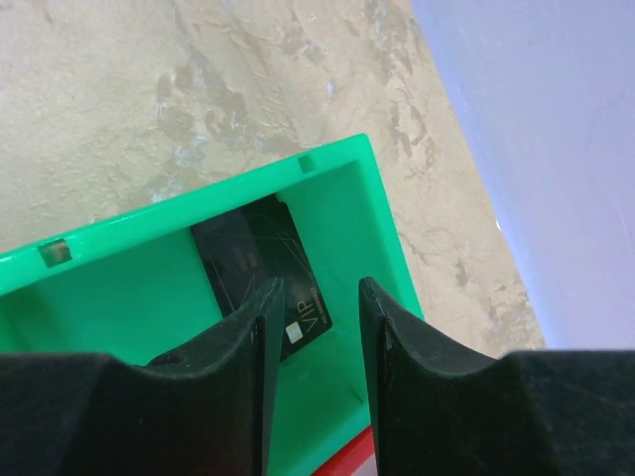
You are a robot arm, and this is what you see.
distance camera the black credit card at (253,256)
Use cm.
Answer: 21.9
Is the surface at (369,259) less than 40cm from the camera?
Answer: yes
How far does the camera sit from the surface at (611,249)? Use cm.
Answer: 30.7
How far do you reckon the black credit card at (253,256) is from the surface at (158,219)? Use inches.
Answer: 3.8
